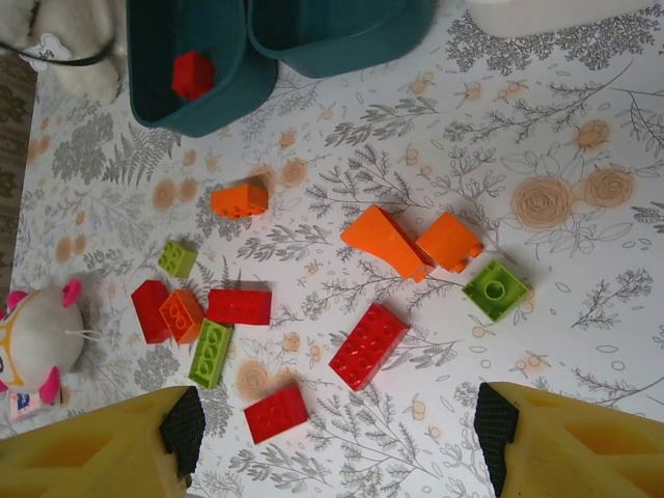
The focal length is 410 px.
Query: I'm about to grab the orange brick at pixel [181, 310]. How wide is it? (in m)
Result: Something like 0.040 meters.
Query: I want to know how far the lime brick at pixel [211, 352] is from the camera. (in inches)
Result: It's roughly 15.7 inches from the lens.
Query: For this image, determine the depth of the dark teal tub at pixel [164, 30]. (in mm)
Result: It's roughly 498 millimeters from the lens.
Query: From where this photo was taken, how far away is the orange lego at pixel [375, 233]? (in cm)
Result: Estimated at 31.1 centimeters.
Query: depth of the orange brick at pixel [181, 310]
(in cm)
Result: The depth is 41.5 centimeters.
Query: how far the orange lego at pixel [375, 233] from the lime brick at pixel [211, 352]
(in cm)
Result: Looks like 20.9 centimeters.
